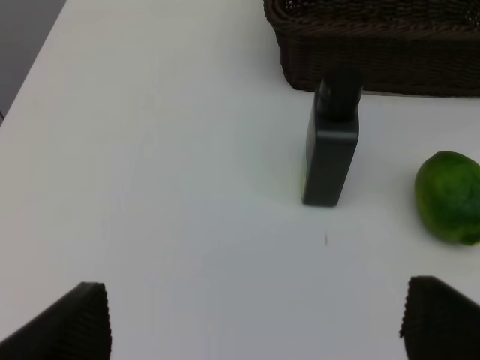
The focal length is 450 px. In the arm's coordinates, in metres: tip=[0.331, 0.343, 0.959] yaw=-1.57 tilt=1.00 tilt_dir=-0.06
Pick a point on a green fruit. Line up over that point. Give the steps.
Green fruit: pixel (449, 196)
Where the gripper would land: below the picture
Error right in the picture ≈ 0.187 m
Error up in the picture ≈ 0.158 m
Picture right, in the arm's axes = (cos(yaw), sin(yaw)) = (cos(-1.57), sin(-1.57)) = (0.001, -1.000)
Picture up, in the arm's axes = (-sin(yaw), cos(yaw)) = (1.000, 0.001)
Move = error right × picture right + error up × picture up = 0.187 × (0.001, -1.000) + 0.158 × (1.000, 0.001) = (0.158, -0.187) m
Goal = tip + move = (0.331, 0.343) + (0.158, -0.187) = (0.489, 0.156) m
Length of the move = √(0.158² + (-0.187)²) = 0.245 m
Lined up before moving (within 0.02 m)? 0.245 ≥ 0.02, so no
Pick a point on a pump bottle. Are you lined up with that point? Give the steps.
Pump bottle: pixel (331, 150)
Where the gripper would land: below the picture
Error right in the picture ≈ 0.082 m
Error up in the picture ≈ 0.176 m
Picture right, in the arm's axes = (cos(yaw), sin(yaw)) = (cos(-1.57), sin(-1.57)) = (0.001, -1.000)
Picture up, in the arm's axes = (-sin(yaw), cos(yaw)) = (1.000, 0.001)
Move = error right × picture right + error up × picture up = 0.082 × (0.001, -1.000) + 0.176 × (1.000, 0.001) = (0.176, -0.082) m
Goal = tip + move = (0.331, 0.343) + (0.176, -0.082) = (0.507, 0.261) m
Length of the move = √(0.176² + (-0.082)²) = 0.194 m
Lined up (within 0.02 m)? 0.194 ≥ 0.02, so no
